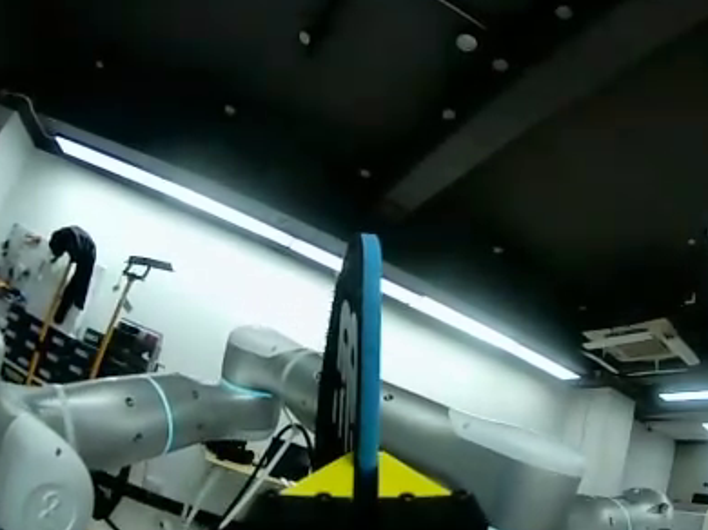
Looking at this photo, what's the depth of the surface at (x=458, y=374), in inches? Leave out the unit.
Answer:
144.8
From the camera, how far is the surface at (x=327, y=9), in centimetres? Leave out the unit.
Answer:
198.9
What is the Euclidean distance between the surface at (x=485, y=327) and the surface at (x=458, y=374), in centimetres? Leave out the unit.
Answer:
59.3
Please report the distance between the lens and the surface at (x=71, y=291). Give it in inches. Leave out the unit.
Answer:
84.3
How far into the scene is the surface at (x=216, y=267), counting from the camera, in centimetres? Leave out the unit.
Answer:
317.2
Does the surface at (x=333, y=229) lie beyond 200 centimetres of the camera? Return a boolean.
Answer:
true
